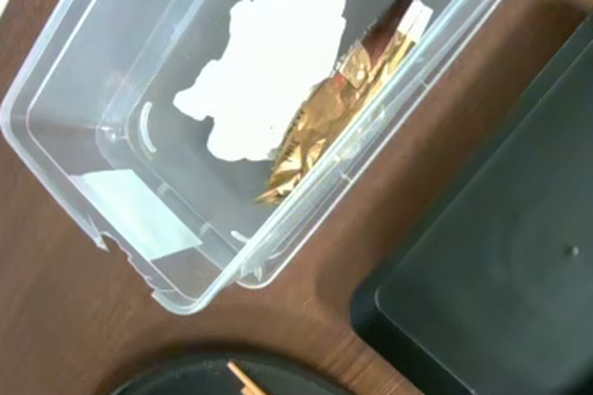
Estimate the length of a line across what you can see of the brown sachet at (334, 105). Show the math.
True span: about 15.3 cm
Endpoints: (269, 180), (422, 4)
Span in pixels = sqrt((422 - 269)^2 + (180 - 4)^2) = 233 px
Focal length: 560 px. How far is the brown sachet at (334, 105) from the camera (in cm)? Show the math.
Depth = focal length * true span / span in pixels = 560 * 15.3 / 233 = 36.8 cm
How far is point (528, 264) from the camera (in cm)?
39.3
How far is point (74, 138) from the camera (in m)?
0.399
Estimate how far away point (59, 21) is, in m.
0.332
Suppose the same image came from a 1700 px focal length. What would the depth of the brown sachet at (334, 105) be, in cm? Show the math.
Depth = focal length * true span / span in pixels = 1700 * 15.3 / 233 = 111.6 cm
